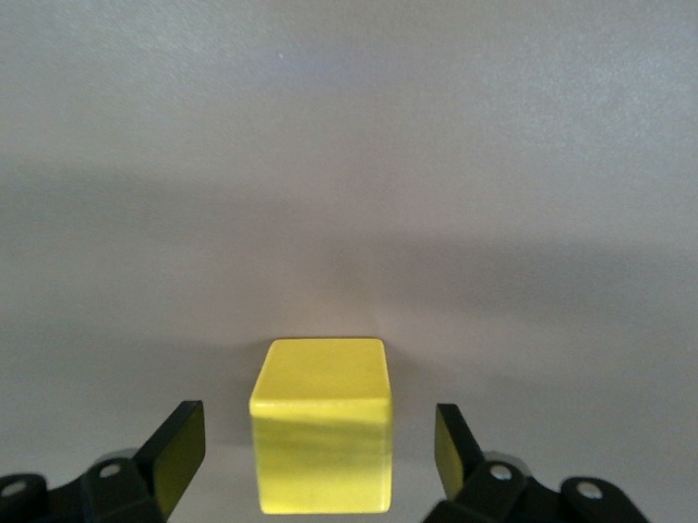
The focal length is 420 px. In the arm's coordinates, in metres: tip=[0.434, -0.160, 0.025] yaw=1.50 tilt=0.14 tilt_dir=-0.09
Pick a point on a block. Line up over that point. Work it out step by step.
Block: pixel (323, 425)
Going straight down, the gripper lands at: (323, 416)
Offset right in the image ~ 0.001 m
Offset up in the image ~ 0.003 m
Image right, in the arm's axes = (cos(yaw), sin(yaw)) = (cos(1.50), sin(1.50)) = (0.071, 0.997)
Image up, in the arm's axes = (-sin(yaw), cos(yaw)) = (-0.997, 0.071)
Move = offset right * image right + offset up * image up = 0.001 * (0.071, 0.997) + 0.003 * (-0.997, 0.071) = (-0.003, 0.001) m
New position = tip + move = (0.434, -0.160) + (-0.003, 0.001) = (0.431, -0.159) m
Length of the move = sqrt((-0.003)**2 + 0.001**2) = 0.003 m
Lined up to begin with (within 0.02 m)? 0.003 < 0.02, so yes
